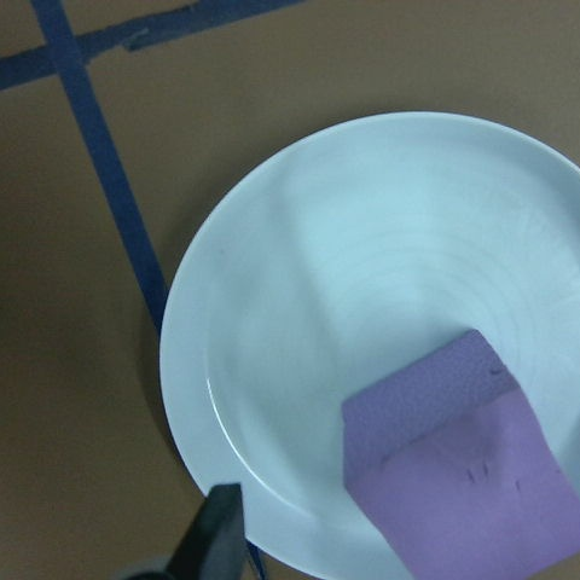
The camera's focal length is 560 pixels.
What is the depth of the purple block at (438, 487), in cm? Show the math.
Physical size ≈ 6.0 cm
Edges: (373, 524), (542, 431)
Size in pixels = √((542 − 373)² + (524 − 431)²) = 193 px
Depth = focal length × physical size ÷ size in pixels = 560 × 6.0 ÷ 193 = 17.4 cm
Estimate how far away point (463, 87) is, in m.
0.21
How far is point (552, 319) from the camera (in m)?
0.23
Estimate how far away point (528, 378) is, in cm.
23.1
